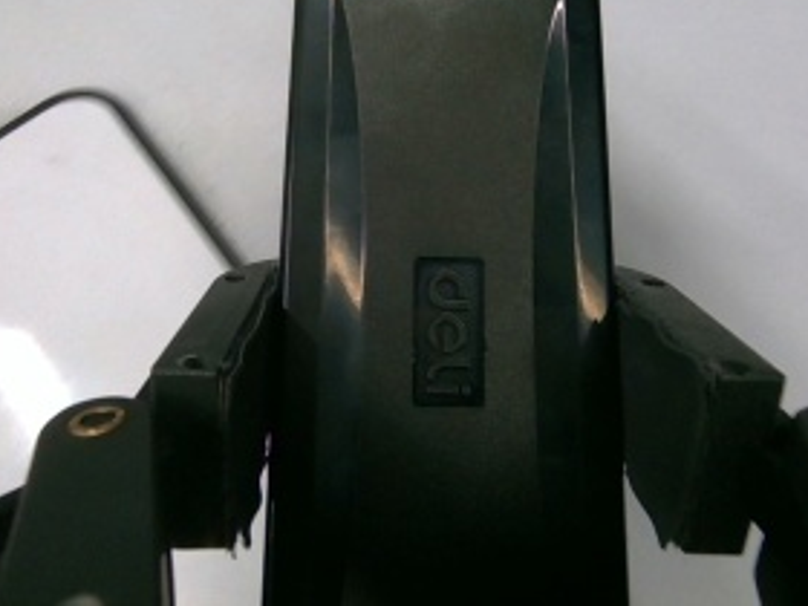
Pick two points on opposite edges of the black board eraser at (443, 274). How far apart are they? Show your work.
Physical size ≈ 4.1 cm
Edge pixels: (284, 274), (610, 274)
Apparent size = 610 − 284 = 326 px
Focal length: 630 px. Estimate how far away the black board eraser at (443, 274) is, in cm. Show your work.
Distance from the camera = focal length × physical size ÷ apparent size = 630 × 4.1 ÷ 326 = 7.9 cm
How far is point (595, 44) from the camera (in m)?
0.084
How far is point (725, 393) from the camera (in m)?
0.061
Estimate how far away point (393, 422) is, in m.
0.074
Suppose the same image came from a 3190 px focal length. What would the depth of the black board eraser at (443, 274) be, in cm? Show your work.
Distance from the camera = focal length × physical size ÷ apparent size = 3190 × 4.1 ÷ 326 = 40.1 cm
